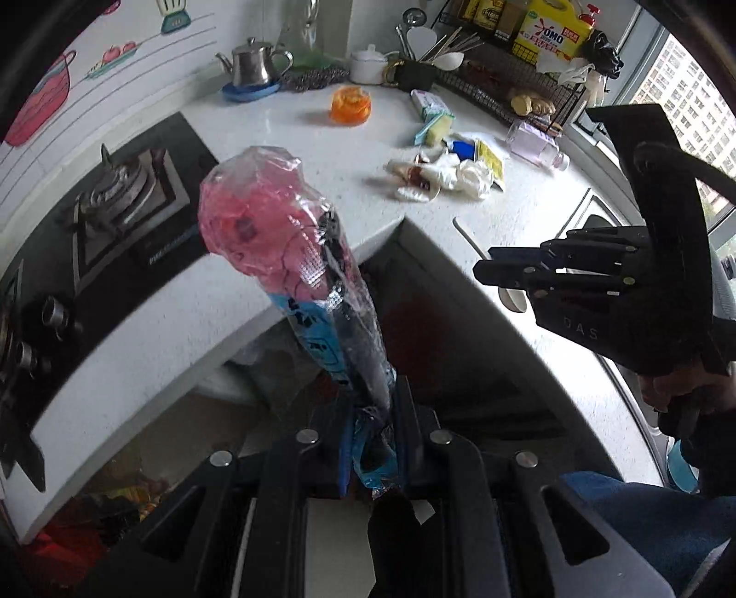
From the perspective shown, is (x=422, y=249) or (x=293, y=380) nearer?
(x=422, y=249)

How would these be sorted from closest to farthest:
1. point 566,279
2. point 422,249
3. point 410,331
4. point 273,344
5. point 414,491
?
point 414,491
point 566,279
point 422,249
point 410,331
point 273,344

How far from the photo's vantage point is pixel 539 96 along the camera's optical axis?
43.3 centimetres

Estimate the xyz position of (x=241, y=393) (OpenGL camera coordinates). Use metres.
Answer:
(-0.294, -0.192, -0.565)

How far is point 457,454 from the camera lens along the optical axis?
66mm

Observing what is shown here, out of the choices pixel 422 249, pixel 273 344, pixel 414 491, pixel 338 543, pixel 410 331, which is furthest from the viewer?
pixel 338 543

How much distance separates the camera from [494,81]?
46.1 centimetres

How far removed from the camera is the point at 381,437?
0.108 meters

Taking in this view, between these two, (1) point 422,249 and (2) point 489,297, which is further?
(1) point 422,249

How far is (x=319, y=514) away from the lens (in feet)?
2.593

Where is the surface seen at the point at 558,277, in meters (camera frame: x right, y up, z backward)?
(0.087, 0.015, -0.111)

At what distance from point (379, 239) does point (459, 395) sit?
38.5 centimetres

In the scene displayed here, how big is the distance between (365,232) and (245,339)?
0.561ft

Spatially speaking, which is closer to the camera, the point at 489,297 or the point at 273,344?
the point at 489,297

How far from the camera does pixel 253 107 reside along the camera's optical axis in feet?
1.279

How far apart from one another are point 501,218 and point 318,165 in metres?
0.261

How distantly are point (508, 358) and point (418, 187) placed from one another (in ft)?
0.802

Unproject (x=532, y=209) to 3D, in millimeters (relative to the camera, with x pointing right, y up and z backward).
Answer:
(254, 157, -373)

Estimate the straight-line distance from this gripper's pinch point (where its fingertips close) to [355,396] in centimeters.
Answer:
3.5

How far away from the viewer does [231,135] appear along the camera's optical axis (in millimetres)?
349

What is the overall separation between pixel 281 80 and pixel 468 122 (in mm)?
387

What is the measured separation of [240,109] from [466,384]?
668mm

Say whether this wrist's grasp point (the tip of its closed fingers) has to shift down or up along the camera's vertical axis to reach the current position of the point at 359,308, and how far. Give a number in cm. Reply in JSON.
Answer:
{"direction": "up", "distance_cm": 3.5}

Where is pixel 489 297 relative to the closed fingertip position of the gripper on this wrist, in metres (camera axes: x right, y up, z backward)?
(0.131, 0.047, -0.163)

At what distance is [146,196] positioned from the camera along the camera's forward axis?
26.9 centimetres

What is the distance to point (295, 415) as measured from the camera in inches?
35.94

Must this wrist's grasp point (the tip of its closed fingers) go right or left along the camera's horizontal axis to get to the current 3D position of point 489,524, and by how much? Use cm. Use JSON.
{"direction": "right", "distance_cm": 2.4}
